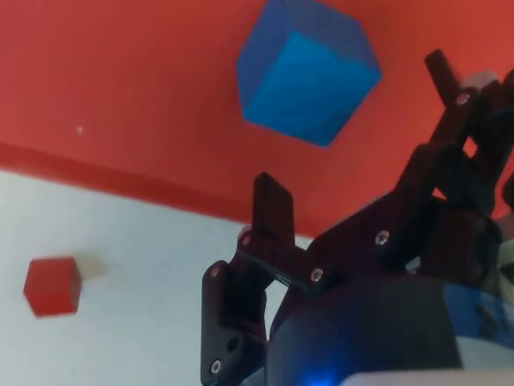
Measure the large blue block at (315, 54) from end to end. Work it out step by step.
Real span ~ 6.6 cm
Opposite edges: (278, 130), (337, 11)
Span in pixels = sqrt((337 - 278)**2 + (130 - 11)**2) = 133 px
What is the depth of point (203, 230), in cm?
38.7
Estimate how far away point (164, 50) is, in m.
0.28
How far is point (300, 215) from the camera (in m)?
0.38
